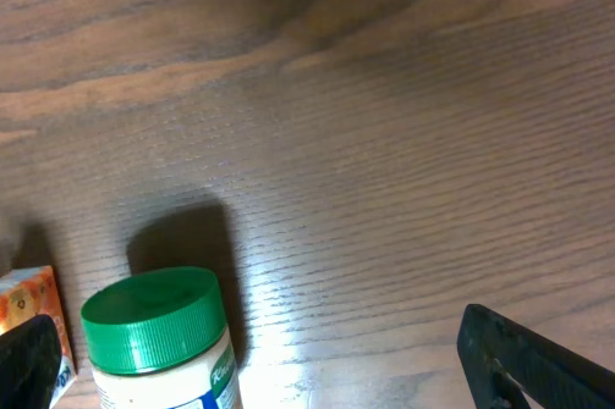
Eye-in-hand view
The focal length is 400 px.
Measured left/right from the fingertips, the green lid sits 0.039 meters to the left.
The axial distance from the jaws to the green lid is 0.055 meters.
